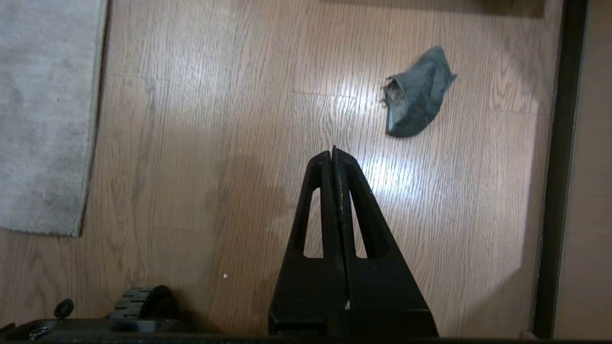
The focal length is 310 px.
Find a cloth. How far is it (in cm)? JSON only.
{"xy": [417, 97], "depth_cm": 54.4}
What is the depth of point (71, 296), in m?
0.632
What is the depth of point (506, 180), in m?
0.595
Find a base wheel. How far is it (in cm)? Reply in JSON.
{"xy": [144, 301], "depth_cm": 51.7}
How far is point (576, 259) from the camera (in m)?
0.493
